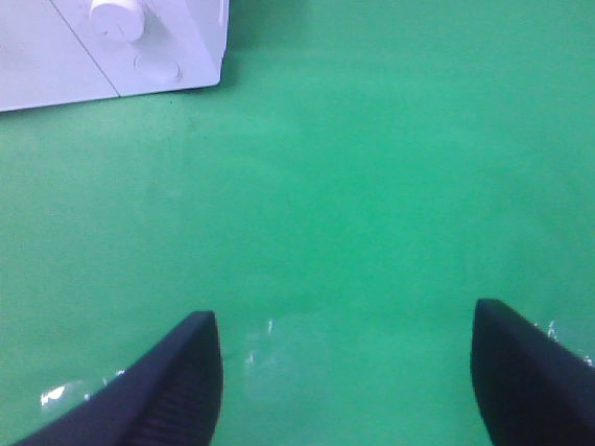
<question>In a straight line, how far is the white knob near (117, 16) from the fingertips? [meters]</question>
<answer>0.334 m</answer>
